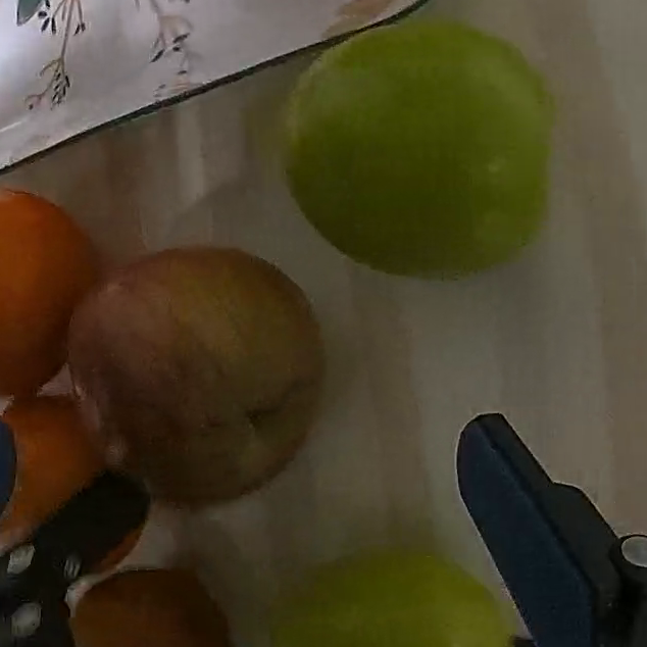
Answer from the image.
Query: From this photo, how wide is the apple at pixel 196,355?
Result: About 6.0 centimetres.
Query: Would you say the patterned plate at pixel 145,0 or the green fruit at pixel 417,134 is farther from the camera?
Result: The patterned plate.
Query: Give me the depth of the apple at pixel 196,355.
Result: About 13.6 centimetres.
